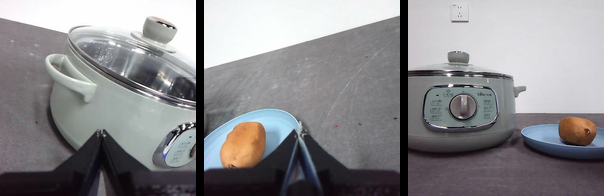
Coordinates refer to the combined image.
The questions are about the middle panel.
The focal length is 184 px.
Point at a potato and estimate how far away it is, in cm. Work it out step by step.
Location: (244, 144)
Opposite edges: (222, 144), (265, 144)
Apparent span = 265 - 222 = 43 px
Actual span: about 6.0 cm
Distance = focal length * actual span / apparent span = 184 * 6.0 / 43 = 25.7 cm
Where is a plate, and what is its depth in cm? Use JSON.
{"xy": [279, 120], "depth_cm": 35.1}
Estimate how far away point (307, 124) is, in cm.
33.4
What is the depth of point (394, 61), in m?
0.421
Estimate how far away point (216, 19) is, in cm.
74.5
